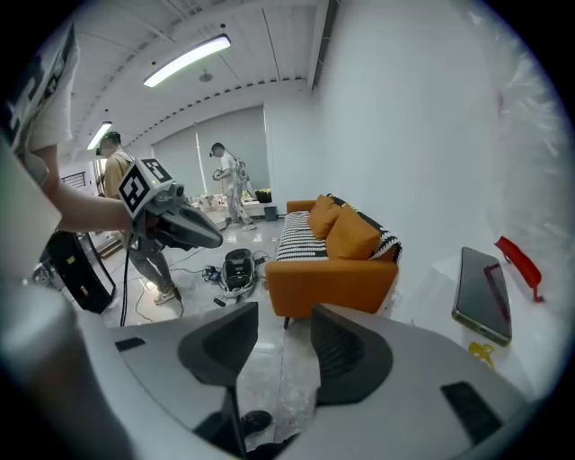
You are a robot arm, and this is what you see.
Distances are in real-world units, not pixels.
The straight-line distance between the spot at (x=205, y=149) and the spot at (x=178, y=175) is 3.4 ft.
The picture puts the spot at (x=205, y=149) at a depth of 8.3 ft.
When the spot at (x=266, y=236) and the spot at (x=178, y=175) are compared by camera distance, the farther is the spot at (x=178, y=175).
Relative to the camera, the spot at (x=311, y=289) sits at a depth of 2.2 ft.
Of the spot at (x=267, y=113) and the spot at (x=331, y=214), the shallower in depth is the spot at (x=331, y=214).
